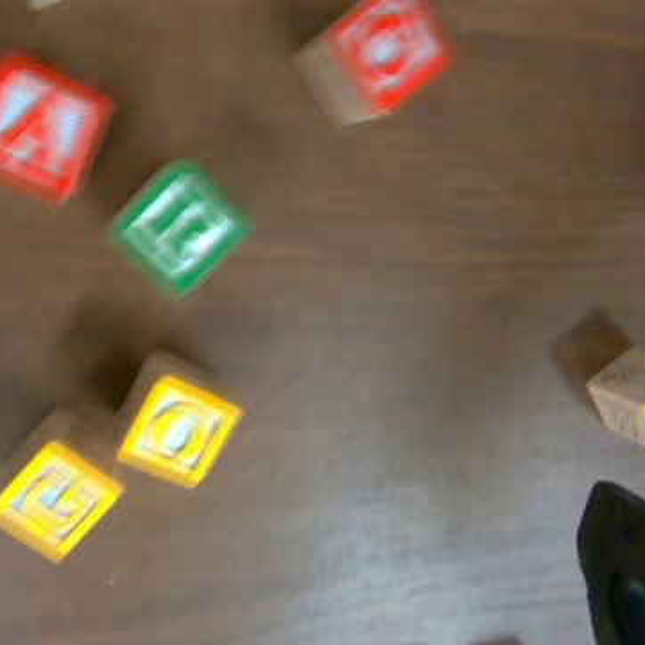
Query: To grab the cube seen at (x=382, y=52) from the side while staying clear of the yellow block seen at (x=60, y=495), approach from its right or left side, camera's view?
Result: Right.
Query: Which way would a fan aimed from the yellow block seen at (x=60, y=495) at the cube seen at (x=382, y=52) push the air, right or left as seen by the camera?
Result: Right.
